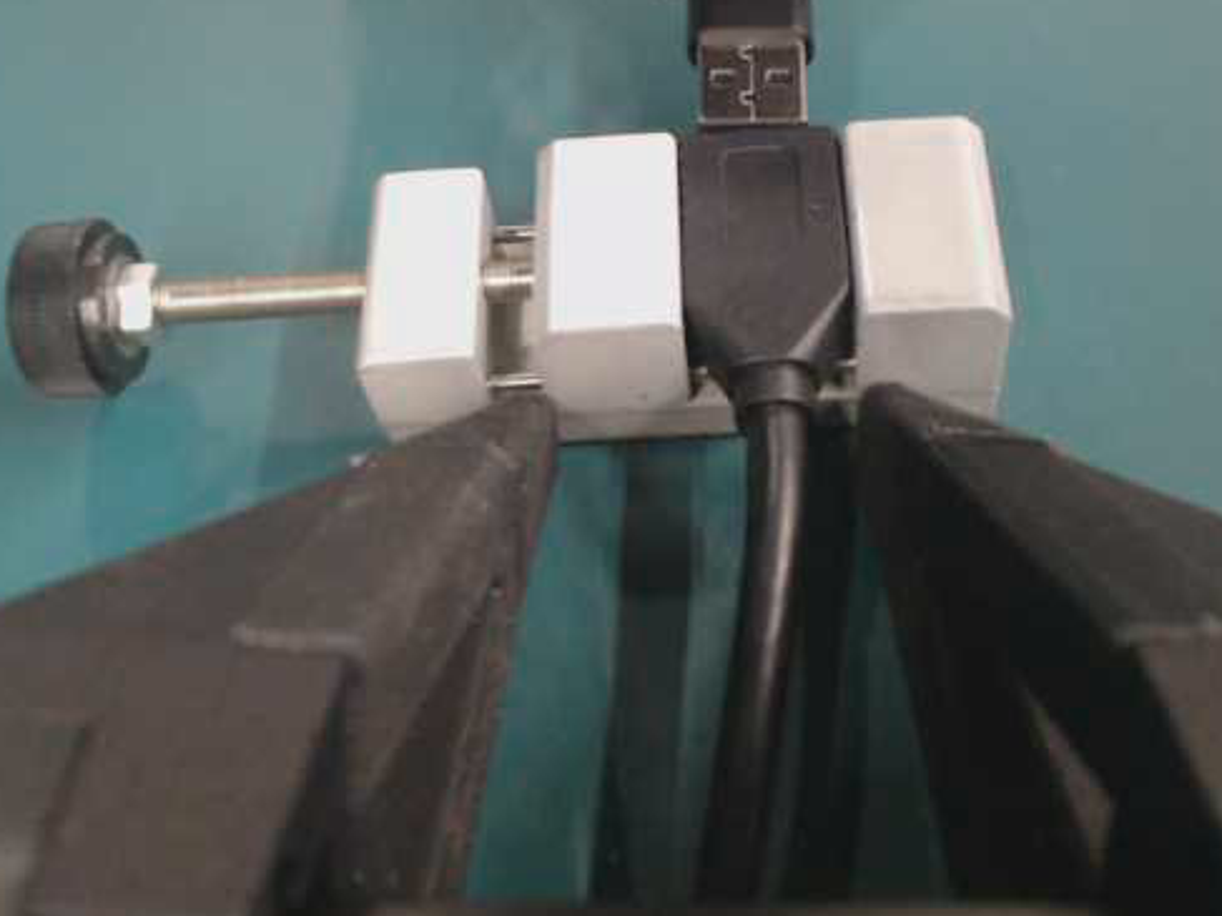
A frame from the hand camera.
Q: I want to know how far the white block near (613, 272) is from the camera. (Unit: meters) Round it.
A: 0.14 m.
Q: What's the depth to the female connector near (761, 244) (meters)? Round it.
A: 0.14 m.
